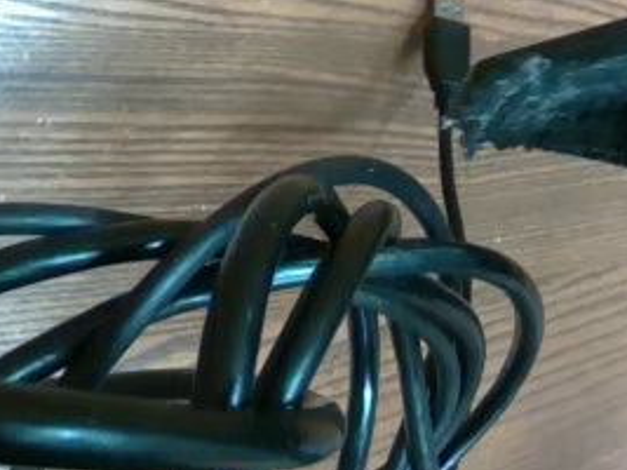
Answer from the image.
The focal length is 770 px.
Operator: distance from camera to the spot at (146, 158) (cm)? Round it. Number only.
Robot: 25
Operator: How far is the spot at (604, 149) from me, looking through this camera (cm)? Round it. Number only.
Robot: 14
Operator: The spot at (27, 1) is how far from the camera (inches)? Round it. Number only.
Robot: 8
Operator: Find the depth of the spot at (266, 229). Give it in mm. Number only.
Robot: 84
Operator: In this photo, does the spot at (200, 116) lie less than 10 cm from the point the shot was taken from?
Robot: no
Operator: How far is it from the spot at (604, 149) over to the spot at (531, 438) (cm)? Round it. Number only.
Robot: 31
